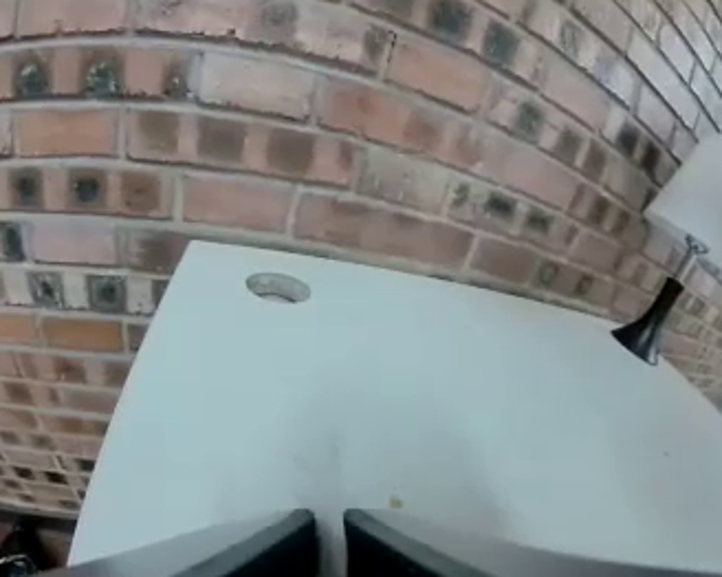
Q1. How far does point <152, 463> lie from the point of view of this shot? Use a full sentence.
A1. Point <152, 463> has a depth from the camera of 0.114 m.

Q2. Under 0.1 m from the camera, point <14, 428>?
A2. no

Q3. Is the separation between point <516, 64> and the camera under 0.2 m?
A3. no

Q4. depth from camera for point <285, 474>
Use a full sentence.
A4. The camera sees point <285, 474> at a depth of 0.133 m.

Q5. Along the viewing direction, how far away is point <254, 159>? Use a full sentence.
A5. The estimated depth of point <254, 159> from the camera is 0.327 m.

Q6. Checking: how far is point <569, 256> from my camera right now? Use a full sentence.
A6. Seen from the camera, point <569, 256> lies at a depth of 0.506 m.

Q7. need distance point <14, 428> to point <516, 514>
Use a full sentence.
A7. The straight-line distance between point <14, 428> and point <516, 514> is 0.718 m.

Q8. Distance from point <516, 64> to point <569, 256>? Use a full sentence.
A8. The real-world distance between point <569, 256> and point <516, 64> is approximately 0.297 m.

